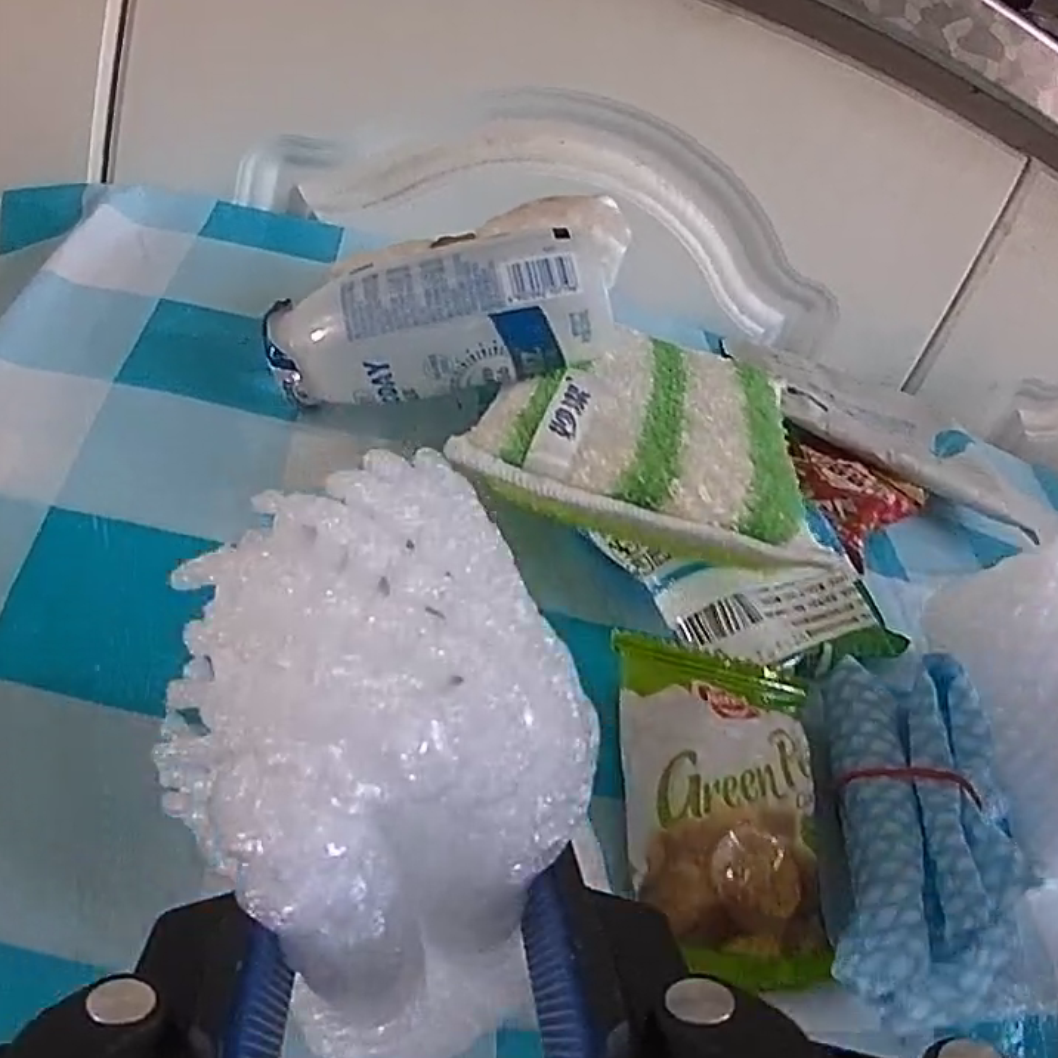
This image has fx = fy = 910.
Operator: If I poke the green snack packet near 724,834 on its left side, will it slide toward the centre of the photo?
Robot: No.
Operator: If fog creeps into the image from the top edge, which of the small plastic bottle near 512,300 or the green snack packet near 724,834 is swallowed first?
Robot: The small plastic bottle.
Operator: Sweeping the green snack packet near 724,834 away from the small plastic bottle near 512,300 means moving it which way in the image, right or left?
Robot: Right.
